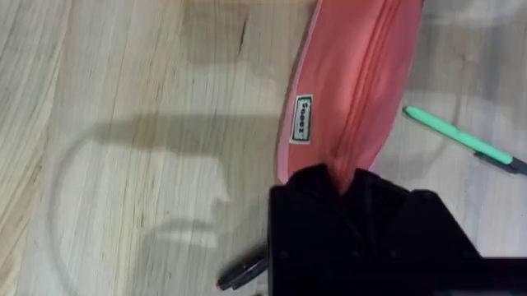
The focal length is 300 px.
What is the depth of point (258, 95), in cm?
25.8
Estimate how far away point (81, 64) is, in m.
0.240
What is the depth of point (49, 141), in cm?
23.5
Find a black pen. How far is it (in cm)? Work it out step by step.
Location: (243, 272)
Opposite edges: (238, 263), (249, 281)
Apparent size = sqrt((249 - 238)^2 + (281 - 263)^2) = 21 px
Actual size ≈ 1.7 cm
Distance = focal length * actual size / apparent size = 300 * 1.7 / 21 = 24.3 cm
